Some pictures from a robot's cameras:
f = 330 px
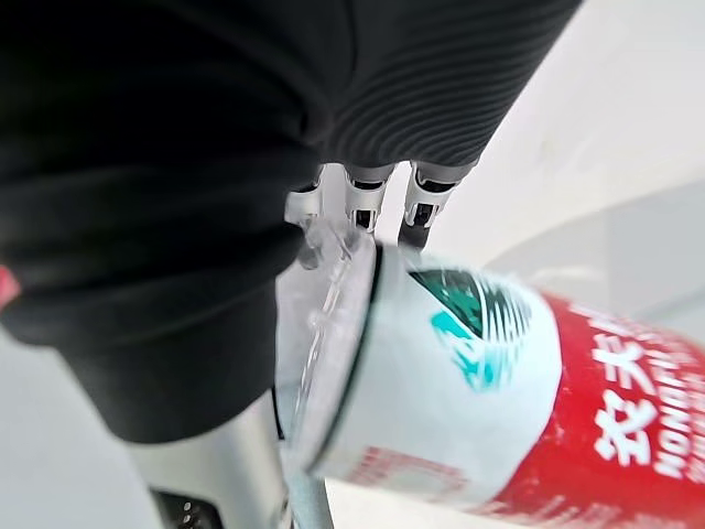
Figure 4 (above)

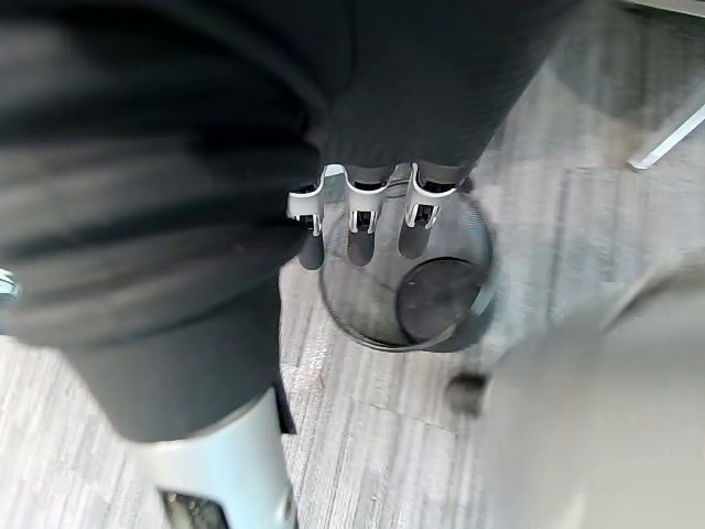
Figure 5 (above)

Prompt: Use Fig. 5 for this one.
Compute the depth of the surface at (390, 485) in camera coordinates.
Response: Roughly 22.2 inches

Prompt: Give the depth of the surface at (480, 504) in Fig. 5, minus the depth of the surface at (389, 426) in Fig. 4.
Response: 16.6 inches

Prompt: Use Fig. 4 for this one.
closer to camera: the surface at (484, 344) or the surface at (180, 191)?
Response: The surface at (180, 191)

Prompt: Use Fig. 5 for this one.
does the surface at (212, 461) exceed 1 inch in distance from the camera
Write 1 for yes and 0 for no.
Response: 1

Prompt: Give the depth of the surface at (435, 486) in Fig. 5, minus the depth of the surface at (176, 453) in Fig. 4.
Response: 18.4 inches

